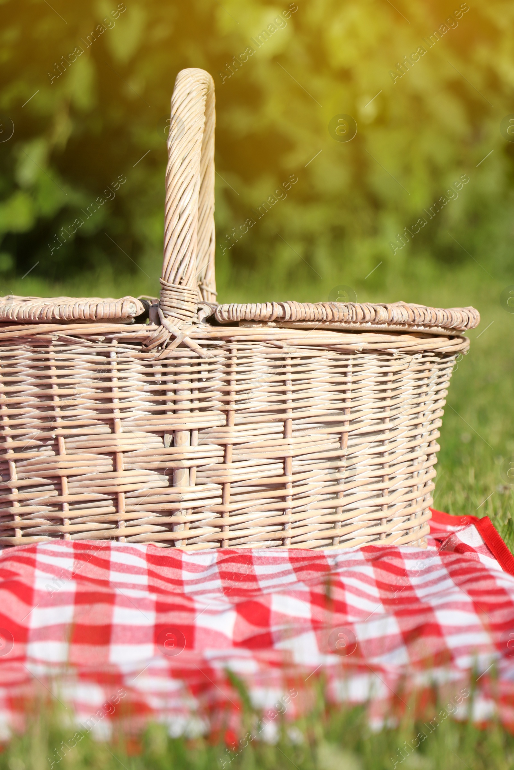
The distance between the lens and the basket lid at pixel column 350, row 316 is 68.6 cm.
